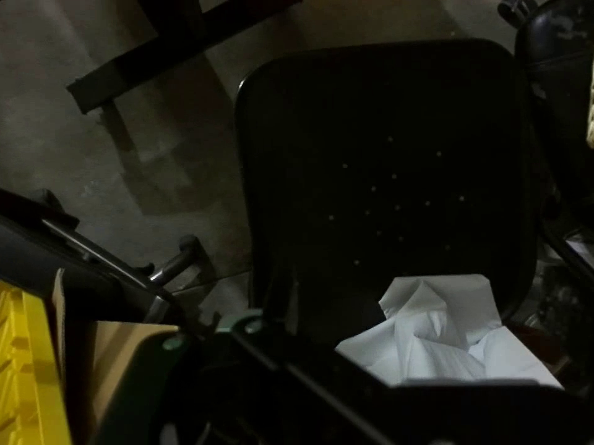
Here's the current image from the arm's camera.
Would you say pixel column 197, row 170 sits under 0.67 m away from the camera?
No
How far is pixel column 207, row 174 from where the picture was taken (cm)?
132.2
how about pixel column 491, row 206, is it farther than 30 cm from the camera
Yes
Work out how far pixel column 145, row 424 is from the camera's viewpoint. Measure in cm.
8.5
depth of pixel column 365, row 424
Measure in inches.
3.0
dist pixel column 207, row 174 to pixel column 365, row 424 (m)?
1.286
